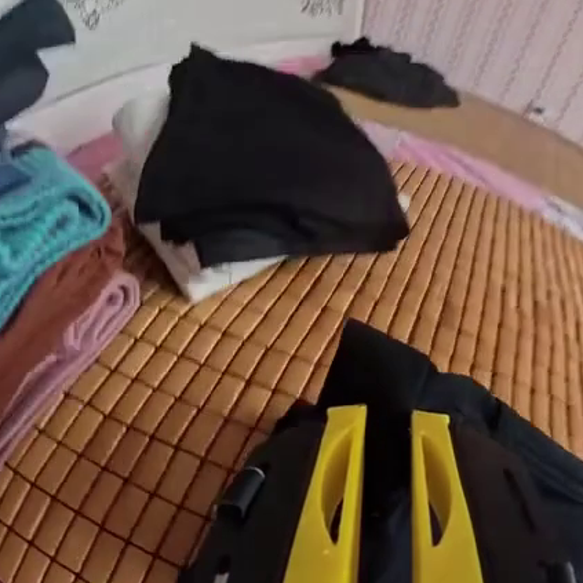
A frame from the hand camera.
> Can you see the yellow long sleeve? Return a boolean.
False
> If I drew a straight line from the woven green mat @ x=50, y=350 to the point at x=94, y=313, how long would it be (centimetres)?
I can't find the woven green mat in this picture.
